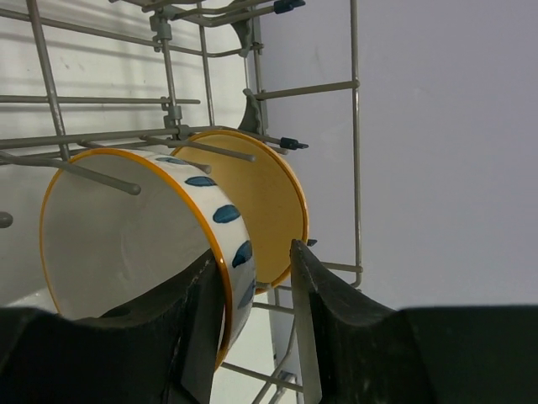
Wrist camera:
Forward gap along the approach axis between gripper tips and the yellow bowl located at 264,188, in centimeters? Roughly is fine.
6
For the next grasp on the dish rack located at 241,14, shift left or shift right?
left
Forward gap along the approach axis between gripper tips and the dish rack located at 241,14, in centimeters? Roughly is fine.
20
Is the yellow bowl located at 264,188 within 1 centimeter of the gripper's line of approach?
No
